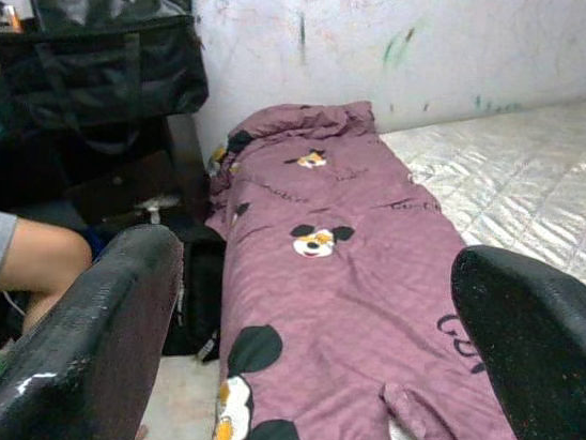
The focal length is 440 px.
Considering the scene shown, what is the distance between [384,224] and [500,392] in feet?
2.630

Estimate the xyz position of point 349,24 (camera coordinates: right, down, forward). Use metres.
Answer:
(0.176, -0.619, 1.386)

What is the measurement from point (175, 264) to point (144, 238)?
0.013 m

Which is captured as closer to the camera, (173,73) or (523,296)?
(523,296)

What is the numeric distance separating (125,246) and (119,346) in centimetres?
2.3

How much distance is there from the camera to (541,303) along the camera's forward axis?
7.1cm

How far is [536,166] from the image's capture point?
1084 millimetres

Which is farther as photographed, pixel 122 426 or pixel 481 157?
pixel 481 157

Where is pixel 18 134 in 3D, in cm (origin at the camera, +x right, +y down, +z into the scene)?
(-65.4, -20.4, 103.3)

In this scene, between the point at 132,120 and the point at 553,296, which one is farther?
the point at 132,120

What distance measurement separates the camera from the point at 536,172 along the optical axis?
105.0 centimetres

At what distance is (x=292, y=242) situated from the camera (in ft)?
2.849

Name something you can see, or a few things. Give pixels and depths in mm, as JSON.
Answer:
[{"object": "blanket", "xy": [343, 286], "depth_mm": 714}]

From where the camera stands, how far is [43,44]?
0.936 metres

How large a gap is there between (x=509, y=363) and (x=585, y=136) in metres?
1.413

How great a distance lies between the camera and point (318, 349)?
0.586 meters

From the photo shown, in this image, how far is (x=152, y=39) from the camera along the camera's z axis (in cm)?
97.1

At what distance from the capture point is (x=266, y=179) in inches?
45.97
